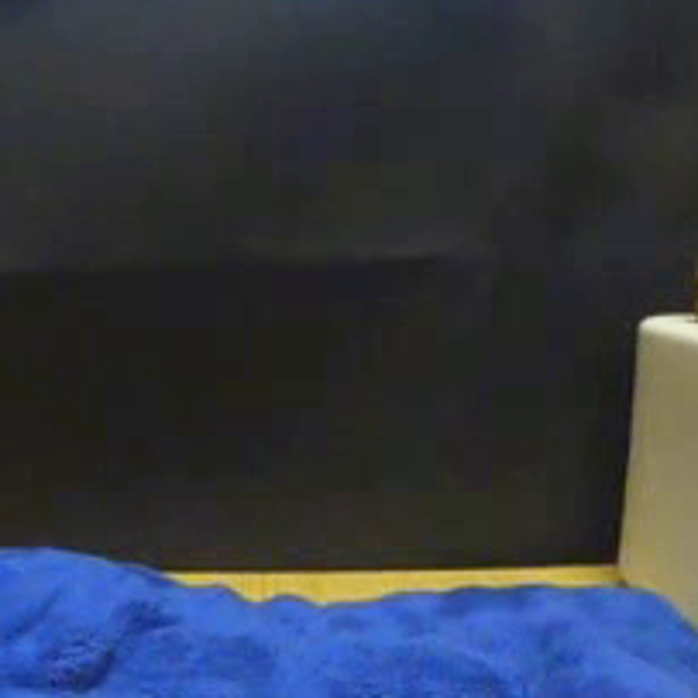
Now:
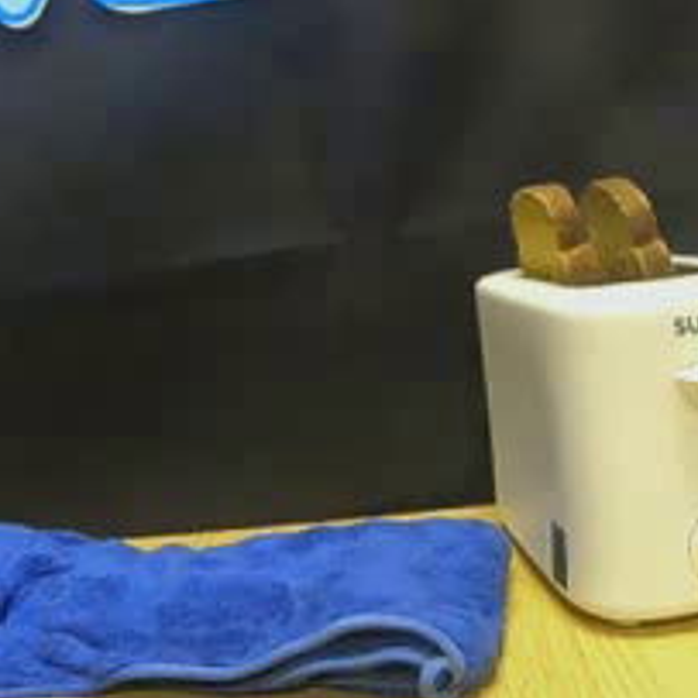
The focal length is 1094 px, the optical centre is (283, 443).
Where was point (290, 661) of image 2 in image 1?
out of view
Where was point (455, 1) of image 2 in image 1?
[630, 12]
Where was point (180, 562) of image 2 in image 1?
[319, 621]
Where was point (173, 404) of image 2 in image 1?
[262, 418]
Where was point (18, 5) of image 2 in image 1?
out of view
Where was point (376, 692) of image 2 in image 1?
out of view
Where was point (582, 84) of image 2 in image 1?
out of view
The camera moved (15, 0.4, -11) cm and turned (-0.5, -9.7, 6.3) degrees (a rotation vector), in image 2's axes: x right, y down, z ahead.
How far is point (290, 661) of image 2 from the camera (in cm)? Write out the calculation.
In image 1: out of view, so can't triangulate
Depth ≈ 43.8 cm
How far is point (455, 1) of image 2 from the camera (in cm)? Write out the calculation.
In image 1: (630, 12)
Lens distortion: too large to triangulate
Depth ≈ 59.9 cm
